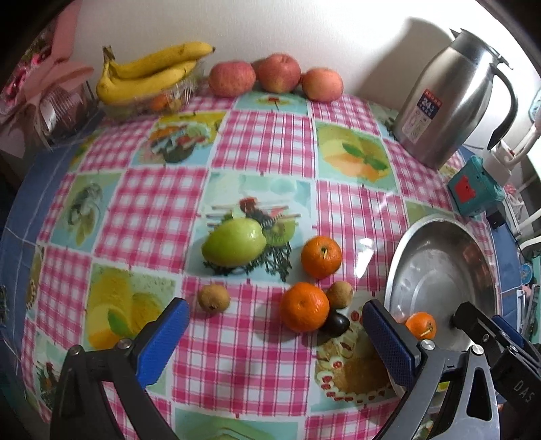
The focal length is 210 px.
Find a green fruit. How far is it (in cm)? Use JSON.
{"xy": [233, 242], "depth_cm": 16.2}
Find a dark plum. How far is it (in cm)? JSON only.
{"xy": [335, 323], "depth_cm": 15.4}
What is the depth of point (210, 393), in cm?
14.0
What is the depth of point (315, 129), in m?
0.266
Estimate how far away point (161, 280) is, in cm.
17.5
